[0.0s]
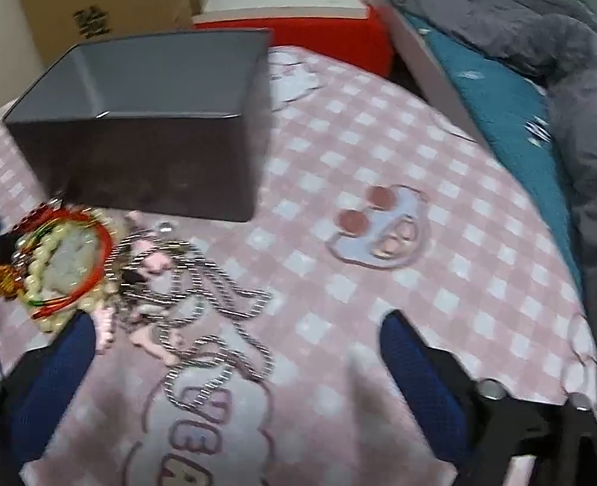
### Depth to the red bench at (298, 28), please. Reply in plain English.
The depth of the red bench at (298, 28) is 1190 mm.

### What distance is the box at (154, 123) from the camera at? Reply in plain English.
The range from the camera to the box at (154, 123) is 145 mm.

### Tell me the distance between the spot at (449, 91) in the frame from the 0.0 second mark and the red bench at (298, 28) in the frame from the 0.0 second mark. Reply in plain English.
The estimated distance from the red bench at (298, 28) in the frame from the 0.0 second mark to the spot at (449, 91) in the frame from the 0.0 second mark is 646 mm.

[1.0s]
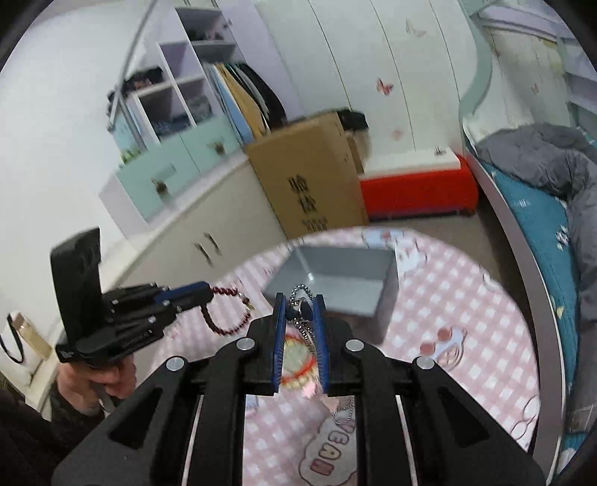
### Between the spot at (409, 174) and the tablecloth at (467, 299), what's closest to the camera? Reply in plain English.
Comparing the spot at (409, 174) and the tablecloth at (467, 299), the smaller distance from the camera belongs to the tablecloth at (467, 299).

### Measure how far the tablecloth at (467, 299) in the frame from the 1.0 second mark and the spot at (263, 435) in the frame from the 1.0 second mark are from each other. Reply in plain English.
The 3D distance between the tablecloth at (467, 299) in the frame from the 1.0 second mark and the spot at (263, 435) in the frame from the 1.0 second mark comes to 284 mm.

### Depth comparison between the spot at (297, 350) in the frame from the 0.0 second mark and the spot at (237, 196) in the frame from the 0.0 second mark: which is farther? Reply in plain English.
Checking the spot at (297, 350) in the frame from the 0.0 second mark against the spot at (237, 196) in the frame from the 0.0 second mark, the farther from the camera turns out to be the spot at (237, 196) in the frame from the 0.0 second mark.

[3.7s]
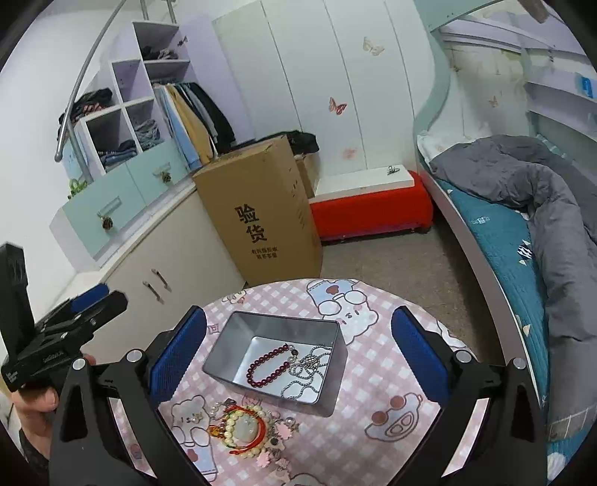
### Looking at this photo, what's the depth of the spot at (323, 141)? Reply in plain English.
From the look of it, the spot at (323, 141) is 1484 mm from the camera.

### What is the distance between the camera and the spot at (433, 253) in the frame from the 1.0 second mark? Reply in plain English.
The spot at (433, 253) in the frame from the 1.0 second mark appears at a camera distance of 293 mm.

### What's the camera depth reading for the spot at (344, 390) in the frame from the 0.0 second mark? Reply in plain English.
Seen from the camera, the spot at (344, 390) in the frame from the 0.0 second mark lies at a depth of 147 mm.

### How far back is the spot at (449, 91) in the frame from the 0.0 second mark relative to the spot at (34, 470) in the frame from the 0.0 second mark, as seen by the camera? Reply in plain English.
Taking the spot at (34, 470) in the frame from the 0.0 second mark as the reference, the spot at (449, 91) in the frame from the 0.0 second mark is farther away by 759 mm.

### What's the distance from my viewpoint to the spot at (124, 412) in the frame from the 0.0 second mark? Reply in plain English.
The depth of the spot at (124, 412) in the frame from the 0.0 second mark is 135 mm.

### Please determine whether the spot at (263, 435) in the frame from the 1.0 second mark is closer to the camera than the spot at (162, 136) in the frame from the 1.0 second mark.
yes

